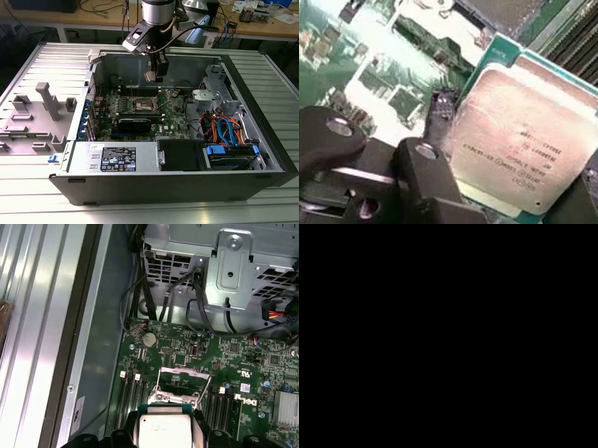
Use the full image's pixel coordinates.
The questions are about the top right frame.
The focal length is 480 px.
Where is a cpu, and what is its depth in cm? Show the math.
Position in the image: (532, 141)
Edges: (459, 101), (581, 170)
Size in pixels = √((581 - 459)² + (170 - 101)²) = 140 px
Physical size ≈ 4.4 cm
Distance = focal length × physical size / size in pixels = 480 × 4.4 / 140 = 15.1 cm
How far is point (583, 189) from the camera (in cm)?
14.6
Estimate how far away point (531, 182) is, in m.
0.15
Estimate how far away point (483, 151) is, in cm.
14.6
